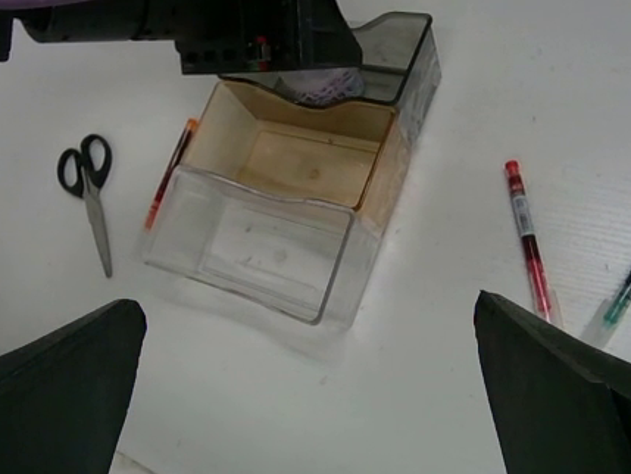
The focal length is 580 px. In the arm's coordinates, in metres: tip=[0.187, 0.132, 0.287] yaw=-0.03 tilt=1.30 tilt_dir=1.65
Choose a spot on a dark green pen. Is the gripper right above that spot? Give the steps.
Dark green pen: at (614, 309)
Spot straight below the gripper: (472, 411)
Offset right in the picture ≈ 0.096 m
Offset up in the picture ≈ 0.057 m
Picture right, in the arm's axes = (cos(yaw), sin(yaw)) = (cos(-0.03), sin(-0.03)) = (1.000, -0.030)
Picture up, in the arm's axes = (-sin(yaw), cos(yaw)) = (0.030, 1.000)
Move = offset right · picture right + offset up · picture up = 0.096 · (1.000, -0.030) + 0.057 · (0.030, 1.000) = (0.098, 0.054) m
New position = tip + move = (0.187, 0.132) + (0.098, 0.054) = (0.285, 0.186) m
Length of the move = √(0.098² + 0.054²) = 0.112 m
Lined up (within 0.02 m)? 0.112 ≥ 0.02, so no
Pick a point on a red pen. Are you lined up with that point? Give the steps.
Red pen: at (546, 303)
Spot straight below the gripper: (472, 411)
Offset right in the picture ≈ 0.056 m
Offset up in the picture ≈ 0.065 m
Picture right, in the arm's axes = (cos(yaw), sin(yaw)) = (cos(-0.03), sin(-0.03)) = (1.000, -0.030)
Picture up, in the arm's axes = (-sin(yaw), cos(yaw)) = (0.030, 1.000)
Move = offset right · picture right + offset up · picture up = 0.056 · (1.000, -0.030) + 0.065 · (0.030, 1.000) = (0.058, 0.063) m
New position = tip + move = (0.187, 0.132) + (0.058, 0.063) = (0.245, 0.195) m
Length of the move = √(0.058² + 0.063²) = 0.086 m
Lined up (within 0.02 m)? 0.086 ≥ 0.02, so no
